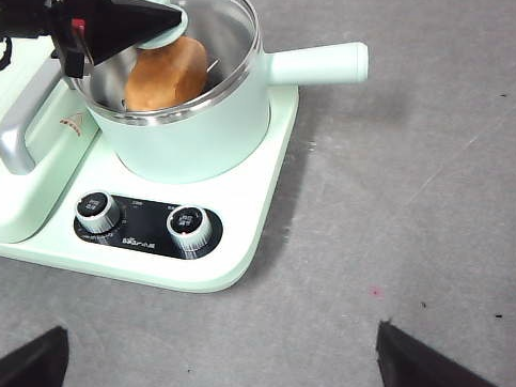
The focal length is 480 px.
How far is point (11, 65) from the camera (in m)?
0.52
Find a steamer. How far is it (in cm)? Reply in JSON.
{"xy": [192, 129], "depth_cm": 37.6}
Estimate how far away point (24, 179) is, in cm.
42.0
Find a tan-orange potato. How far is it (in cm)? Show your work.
Pixel: (168, 73)
Edge pixels: (124, 89), (207, 61)
Span in the image = √((207 - 124)² + (89 - 61)²) = 88 px
Actual span ≈ 7.8 cm
Distance = focal length × actual span / span in the image = 480 × 7.8 / 88 = 42.5 cm
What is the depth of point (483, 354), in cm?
35.8
